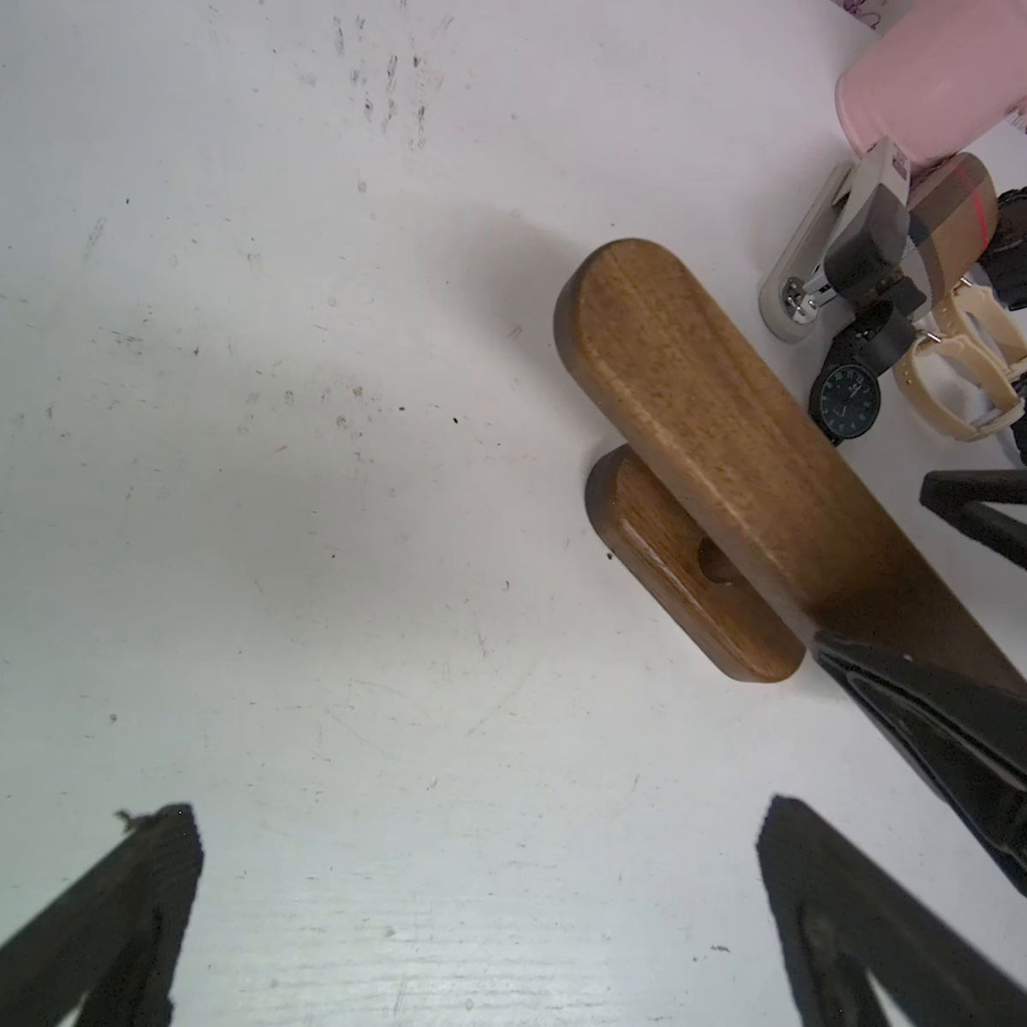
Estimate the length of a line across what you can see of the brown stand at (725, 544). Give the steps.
True span ≈ 9.0 cm
Edges: (658, 599), (837, 454)
Span in the image = sqrt((837 - 658)^2 + (599 - 454)^2) = 230 px
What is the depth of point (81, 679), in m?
0.187
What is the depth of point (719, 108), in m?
0.360
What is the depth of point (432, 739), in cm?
22.1
